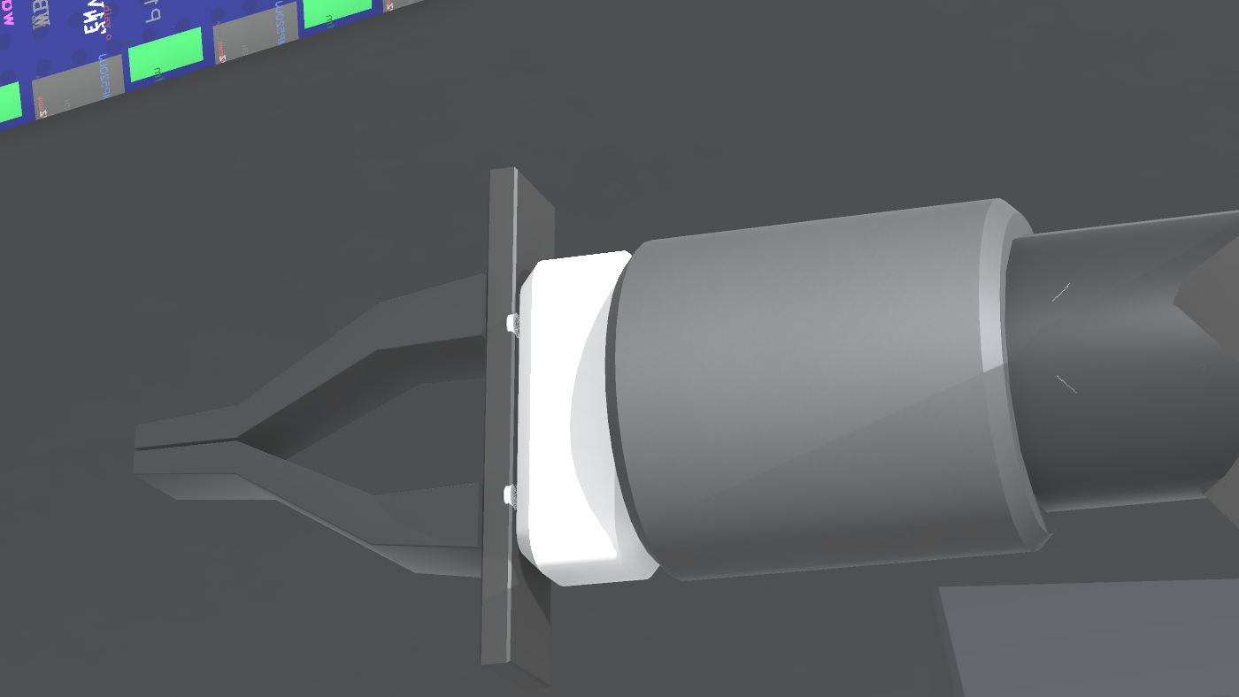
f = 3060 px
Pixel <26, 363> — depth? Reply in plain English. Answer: I'd say 2.38 m.
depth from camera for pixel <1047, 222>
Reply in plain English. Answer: 2.58 m from the camera.
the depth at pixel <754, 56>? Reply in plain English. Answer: 2.85 m, roughly.
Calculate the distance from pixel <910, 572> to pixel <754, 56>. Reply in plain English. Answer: About 0.83 m.
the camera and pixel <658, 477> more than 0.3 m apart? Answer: Yep
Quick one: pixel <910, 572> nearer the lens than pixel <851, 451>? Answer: Nope
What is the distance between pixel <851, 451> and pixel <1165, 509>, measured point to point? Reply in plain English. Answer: The distance is about 1.72 m.
